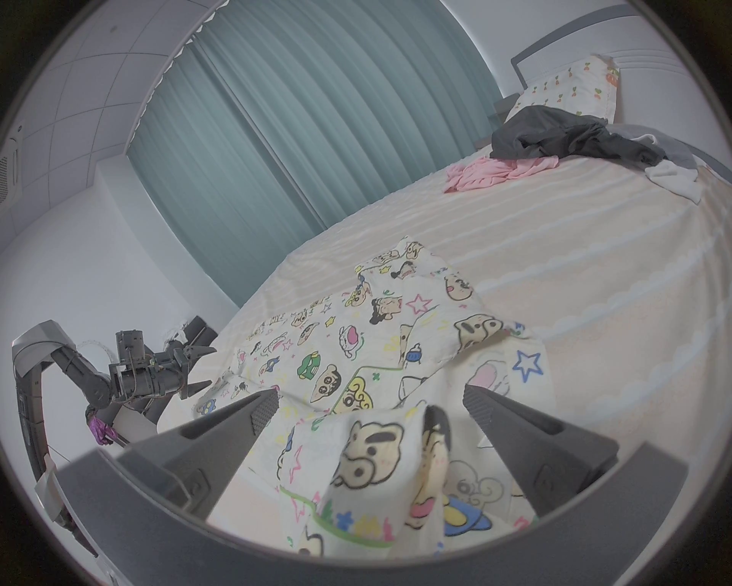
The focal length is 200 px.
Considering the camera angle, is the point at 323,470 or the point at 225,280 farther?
the point at 225,280

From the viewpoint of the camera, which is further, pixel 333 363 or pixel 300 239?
pixel 300 239

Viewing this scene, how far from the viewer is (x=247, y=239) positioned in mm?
1702

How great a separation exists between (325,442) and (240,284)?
2404 millimetres

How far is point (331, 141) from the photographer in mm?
1186

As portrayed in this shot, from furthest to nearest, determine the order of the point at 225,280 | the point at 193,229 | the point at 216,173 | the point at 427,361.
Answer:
1. the point at 225,280
2. the point at 193,229
3. the point at 216,173
4. the point at 427,361

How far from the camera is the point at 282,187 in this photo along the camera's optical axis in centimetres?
140.1

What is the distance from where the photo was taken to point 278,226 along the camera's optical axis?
1.60 meters

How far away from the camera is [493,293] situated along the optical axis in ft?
0.64

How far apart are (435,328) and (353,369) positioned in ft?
0.37

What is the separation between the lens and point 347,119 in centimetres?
108.6

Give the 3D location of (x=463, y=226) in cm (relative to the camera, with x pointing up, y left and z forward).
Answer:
(12.6, -18.5, 34.1)

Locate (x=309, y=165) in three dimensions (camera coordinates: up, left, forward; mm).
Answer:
(957, 425, 1297)

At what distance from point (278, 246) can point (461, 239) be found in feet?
5.72

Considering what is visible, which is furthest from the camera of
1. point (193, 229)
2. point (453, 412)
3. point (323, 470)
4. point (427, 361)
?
point (193, 229)

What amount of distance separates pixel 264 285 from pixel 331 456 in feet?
3.71

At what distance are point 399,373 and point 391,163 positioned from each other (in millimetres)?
1466

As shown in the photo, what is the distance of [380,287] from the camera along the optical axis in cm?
30.4

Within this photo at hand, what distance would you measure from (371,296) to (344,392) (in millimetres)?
171

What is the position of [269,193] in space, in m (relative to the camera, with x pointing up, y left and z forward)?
(0.823, 0.795, 1.437)

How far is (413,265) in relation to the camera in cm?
29.3

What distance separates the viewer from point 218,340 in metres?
0.77

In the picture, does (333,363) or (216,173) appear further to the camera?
(216,173)
